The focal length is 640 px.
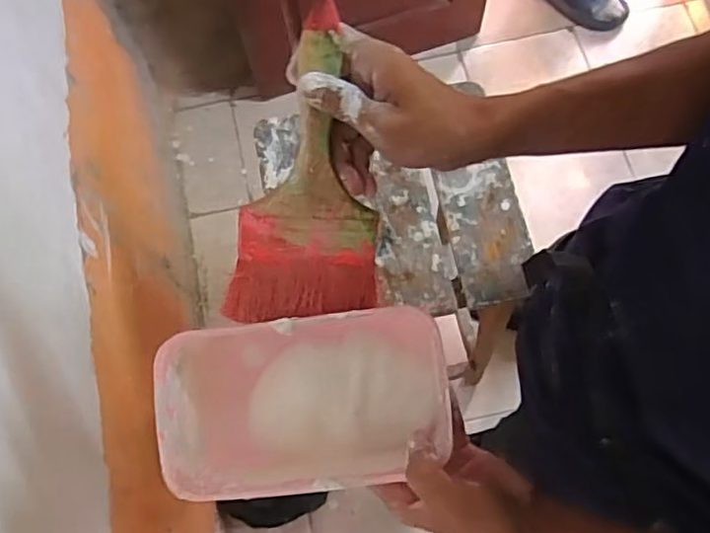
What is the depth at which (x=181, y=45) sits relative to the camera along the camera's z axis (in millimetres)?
1531

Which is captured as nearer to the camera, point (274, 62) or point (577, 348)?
point (577, 348)

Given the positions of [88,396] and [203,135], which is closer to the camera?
[88,396]

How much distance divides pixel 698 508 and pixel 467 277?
0.384m

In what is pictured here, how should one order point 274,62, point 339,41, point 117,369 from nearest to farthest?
point 339,41
point 117,369
point 274,62

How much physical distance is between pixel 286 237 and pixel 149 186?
0.973 meters

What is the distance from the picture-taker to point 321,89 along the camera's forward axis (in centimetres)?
38.4

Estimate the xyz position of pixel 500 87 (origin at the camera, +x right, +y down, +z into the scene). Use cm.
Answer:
(39.1, -48.1, 171.6)

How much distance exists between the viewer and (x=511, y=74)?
173.3cm

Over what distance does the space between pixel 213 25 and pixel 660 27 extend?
3.966 ft

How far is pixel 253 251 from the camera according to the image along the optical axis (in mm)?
406

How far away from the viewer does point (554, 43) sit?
174.2 centimetres

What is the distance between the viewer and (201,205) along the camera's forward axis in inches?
62.22

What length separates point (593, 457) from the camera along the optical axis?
48.5 centimetres

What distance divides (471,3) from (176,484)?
1.545 m

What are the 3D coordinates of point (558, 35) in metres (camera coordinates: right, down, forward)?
(0.556, -0.632, 1.743)

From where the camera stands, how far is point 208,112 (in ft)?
5.535

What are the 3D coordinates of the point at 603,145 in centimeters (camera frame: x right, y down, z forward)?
(17.1, -8.3, 43.7)

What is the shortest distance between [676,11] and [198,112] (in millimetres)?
1337

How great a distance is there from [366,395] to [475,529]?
0.383 ft

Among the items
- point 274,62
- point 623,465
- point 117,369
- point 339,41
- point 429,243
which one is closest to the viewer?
point 339,41

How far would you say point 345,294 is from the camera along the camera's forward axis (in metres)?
0.430

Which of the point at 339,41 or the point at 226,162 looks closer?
the point at 339,41
